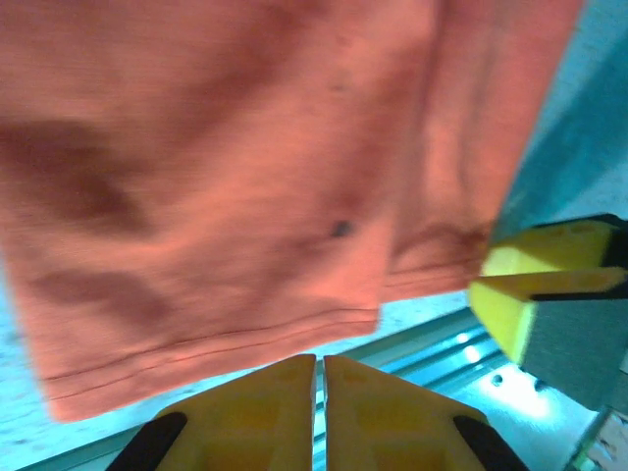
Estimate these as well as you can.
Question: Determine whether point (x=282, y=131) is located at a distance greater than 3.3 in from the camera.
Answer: Yep

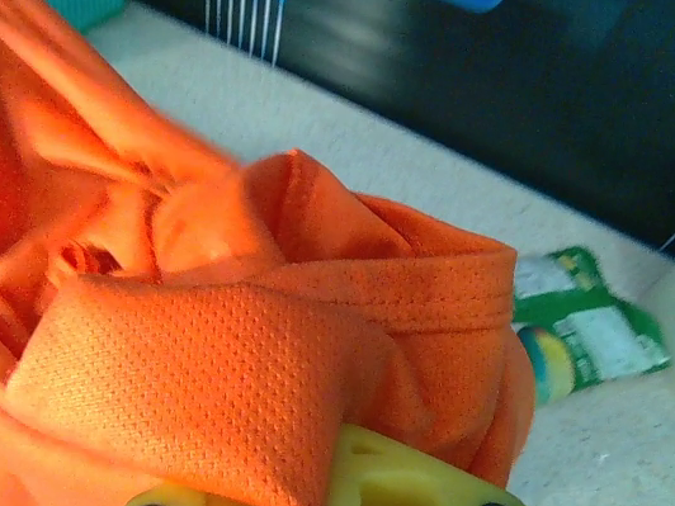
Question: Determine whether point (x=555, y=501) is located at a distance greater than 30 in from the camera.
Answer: Nope

